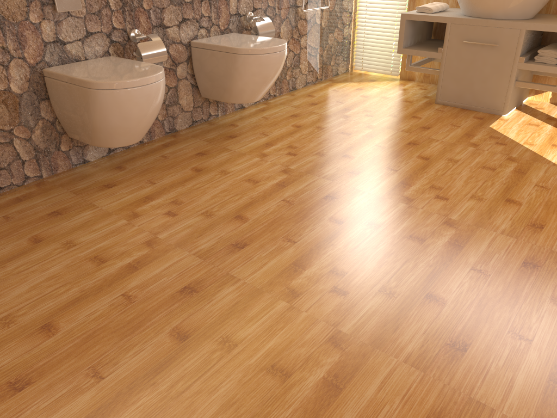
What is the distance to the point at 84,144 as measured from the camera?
2435mm

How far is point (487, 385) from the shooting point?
4.02 ft

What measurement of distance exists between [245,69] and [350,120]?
2.69 ft

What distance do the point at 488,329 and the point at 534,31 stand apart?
2.41 m

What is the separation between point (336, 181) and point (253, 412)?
133 cm

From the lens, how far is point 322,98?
3520 mm

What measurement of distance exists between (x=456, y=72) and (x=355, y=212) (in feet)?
5.69

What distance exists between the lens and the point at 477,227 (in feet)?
6.26

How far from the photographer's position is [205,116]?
119 inches

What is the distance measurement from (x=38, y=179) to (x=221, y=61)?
1.13m

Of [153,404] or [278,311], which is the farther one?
[278,311]

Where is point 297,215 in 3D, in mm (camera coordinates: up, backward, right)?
(-26, -2008, 78)

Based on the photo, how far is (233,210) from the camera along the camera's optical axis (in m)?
2.05

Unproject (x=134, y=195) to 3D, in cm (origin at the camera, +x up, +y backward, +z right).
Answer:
(6, -218, -65)

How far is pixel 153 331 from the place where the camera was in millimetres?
1409

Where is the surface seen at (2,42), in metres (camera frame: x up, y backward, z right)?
(0.69, -2.00, -1.15)

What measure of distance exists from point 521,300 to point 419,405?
576 mm

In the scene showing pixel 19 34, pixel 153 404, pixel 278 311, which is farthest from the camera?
pixel 19 34

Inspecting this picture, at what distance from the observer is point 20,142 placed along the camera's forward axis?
219 centimetres

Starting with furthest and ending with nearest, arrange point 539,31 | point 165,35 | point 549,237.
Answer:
point 539,31 → point 165,35 → point 549,237

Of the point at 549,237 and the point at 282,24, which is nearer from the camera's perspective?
the point at 549,237

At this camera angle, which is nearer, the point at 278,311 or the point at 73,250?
the point at 278,311

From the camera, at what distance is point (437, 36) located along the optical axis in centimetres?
369
